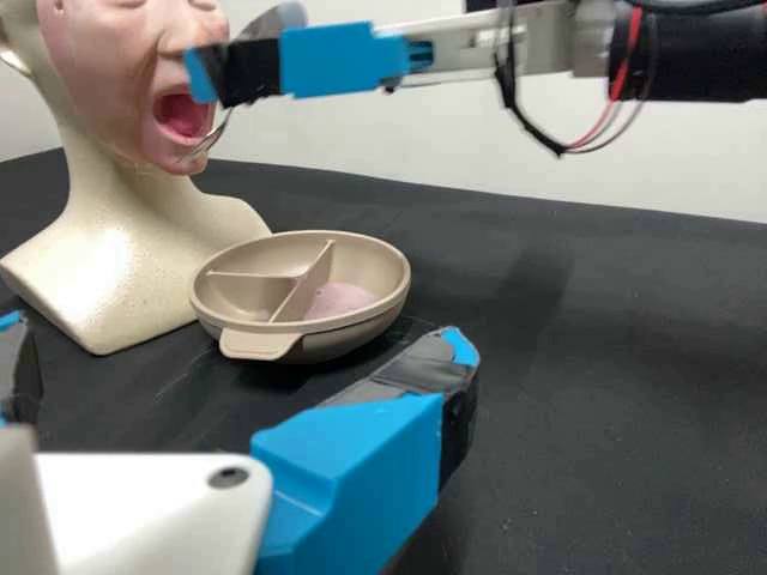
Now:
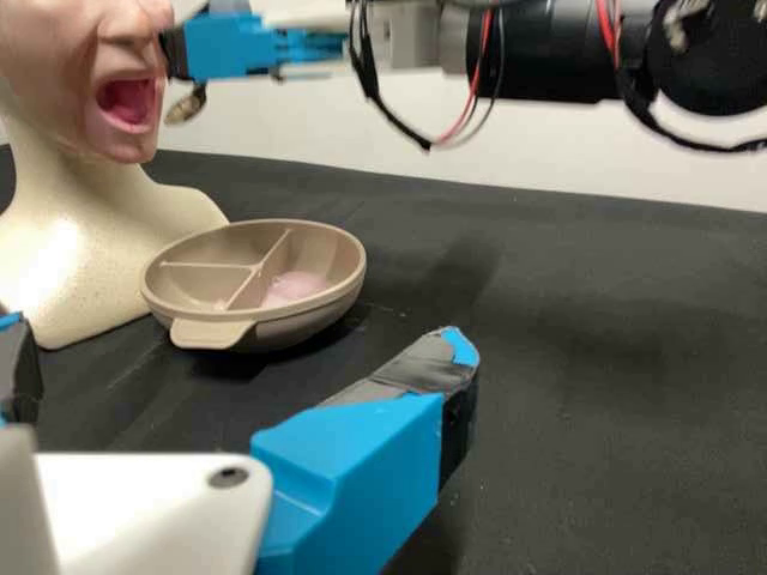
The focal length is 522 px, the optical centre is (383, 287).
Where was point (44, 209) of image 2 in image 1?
[98, 217]
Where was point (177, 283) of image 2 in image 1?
[224, 292]
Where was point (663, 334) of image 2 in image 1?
[721, 357]
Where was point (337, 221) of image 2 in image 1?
[376, 232]
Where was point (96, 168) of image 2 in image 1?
[148, 178]
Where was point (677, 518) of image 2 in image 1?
[744, 553]
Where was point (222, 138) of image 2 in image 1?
[263, 149]
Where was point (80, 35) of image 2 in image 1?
[142, 50]
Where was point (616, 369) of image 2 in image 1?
[673, 393]
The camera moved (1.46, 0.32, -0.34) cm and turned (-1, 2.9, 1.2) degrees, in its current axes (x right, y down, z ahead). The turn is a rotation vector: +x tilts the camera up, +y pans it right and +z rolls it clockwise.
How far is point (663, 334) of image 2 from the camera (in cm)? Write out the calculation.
In image 1: (721, 357)
Lens distortion: small
With the camera's turn undone = (721, 357) rotated by (1, -2.9, -1.2) degrees = (685, 339)
Shift in x = 685 - 663 = 22 px
Pixels from centre = 685 - 383 = 302 px
Depth = (focal length · move right - pixels from centre · move ahead) / shift = (522 · 1.46 - 302 · (-0.34)) / 22 = (762.12 - (-102.68)) / 22 = 864.8 / 22 = 39.3 cm
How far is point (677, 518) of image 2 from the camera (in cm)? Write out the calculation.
In image 1: (744, 553)
Lens distortion: small
With the camera's turn undone = (744, 553) rotated by (1, -2.9, -1.2) degrees = (709, 526)
Shift in x = 709 - 677 = 32 px
Pixels from centre = 709 - 383 = 326 px
Depth = (focal length · move right - pixels from centre · move ahead) / shift = (522 · 1.46 - 326 · (-0.34)) / 32 = (762.12 - (-110.84)) / 32 = 872.96 / 32 = 27.3 cm
